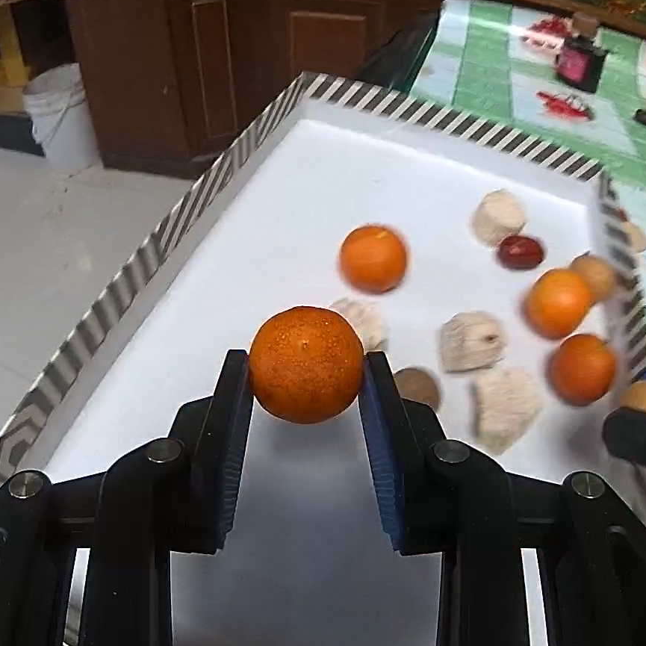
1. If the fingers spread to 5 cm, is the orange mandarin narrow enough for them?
yes
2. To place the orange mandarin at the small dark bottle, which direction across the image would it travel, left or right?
right
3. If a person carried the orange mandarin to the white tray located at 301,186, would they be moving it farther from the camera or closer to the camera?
farther
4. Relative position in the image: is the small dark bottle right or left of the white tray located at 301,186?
right
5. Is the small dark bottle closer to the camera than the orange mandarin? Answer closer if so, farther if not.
farther
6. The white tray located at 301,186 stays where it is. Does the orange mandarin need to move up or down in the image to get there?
up
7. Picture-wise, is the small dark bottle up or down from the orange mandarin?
up
